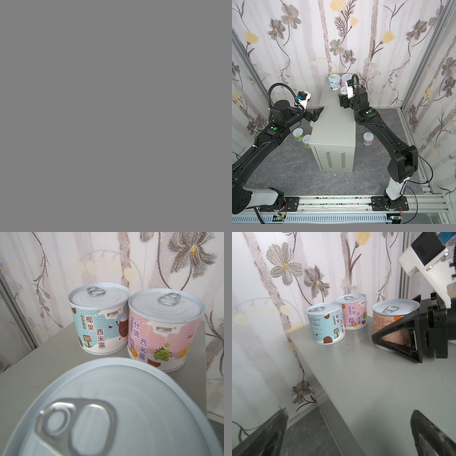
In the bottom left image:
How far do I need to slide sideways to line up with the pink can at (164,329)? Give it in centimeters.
4.4 centimeters right

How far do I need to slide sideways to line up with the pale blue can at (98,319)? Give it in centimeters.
1.7 centimeters left

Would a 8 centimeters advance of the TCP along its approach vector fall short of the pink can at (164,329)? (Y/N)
N

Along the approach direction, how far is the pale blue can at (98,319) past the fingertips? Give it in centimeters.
around 6.7 centimeters

